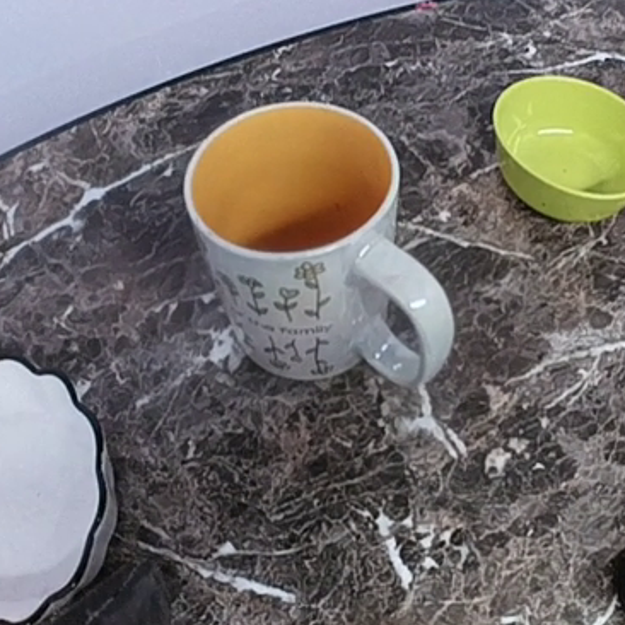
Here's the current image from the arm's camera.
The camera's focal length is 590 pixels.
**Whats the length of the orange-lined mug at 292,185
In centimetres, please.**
13.2 centimetres

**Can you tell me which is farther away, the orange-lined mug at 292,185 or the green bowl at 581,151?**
The green bowl

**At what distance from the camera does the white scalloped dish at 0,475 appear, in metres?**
0.256 metres

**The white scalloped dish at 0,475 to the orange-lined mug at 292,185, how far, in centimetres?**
22.4 centimetres

